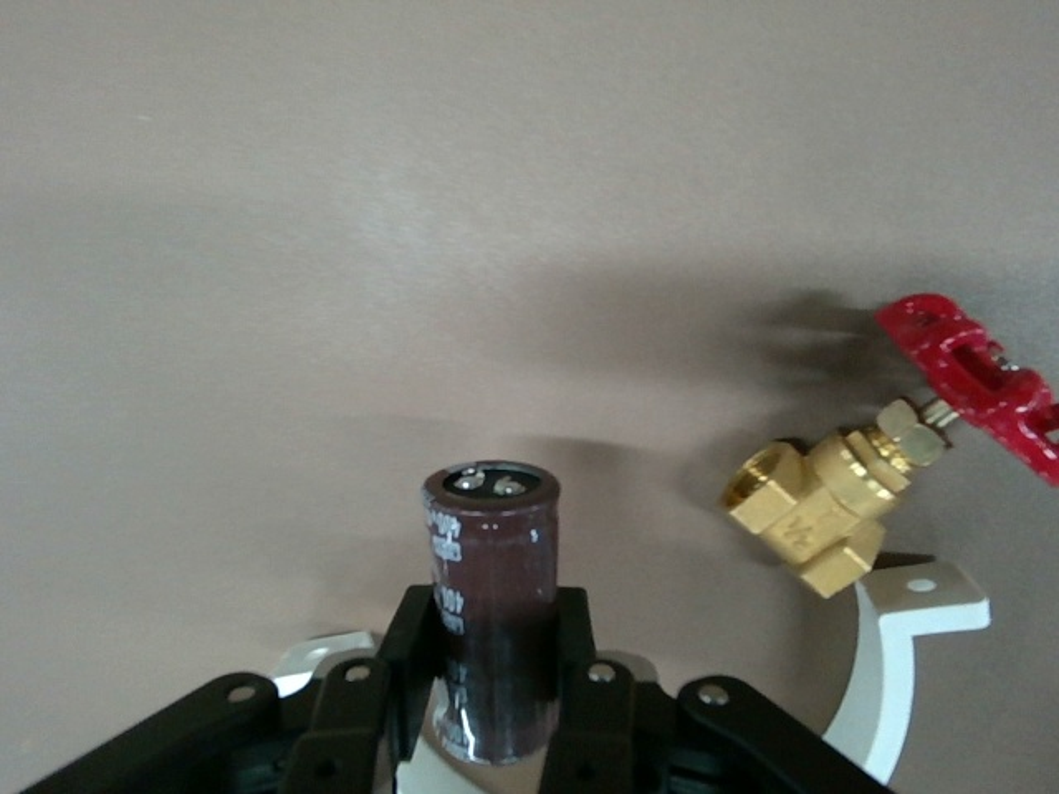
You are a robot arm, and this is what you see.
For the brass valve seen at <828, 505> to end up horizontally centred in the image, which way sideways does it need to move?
left
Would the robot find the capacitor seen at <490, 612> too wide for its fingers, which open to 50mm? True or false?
false
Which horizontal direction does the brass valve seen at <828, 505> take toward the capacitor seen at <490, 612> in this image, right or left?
left
